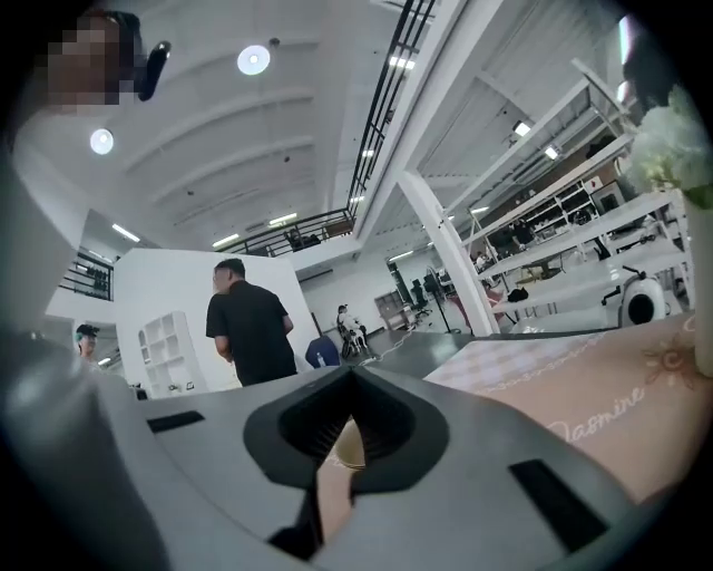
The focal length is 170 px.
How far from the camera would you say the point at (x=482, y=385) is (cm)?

26.4

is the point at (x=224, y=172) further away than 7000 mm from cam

No.

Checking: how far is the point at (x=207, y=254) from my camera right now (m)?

2.239

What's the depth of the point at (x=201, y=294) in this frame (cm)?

207.9

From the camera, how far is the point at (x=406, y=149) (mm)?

1737

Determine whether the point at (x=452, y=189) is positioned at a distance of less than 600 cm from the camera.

Yes.

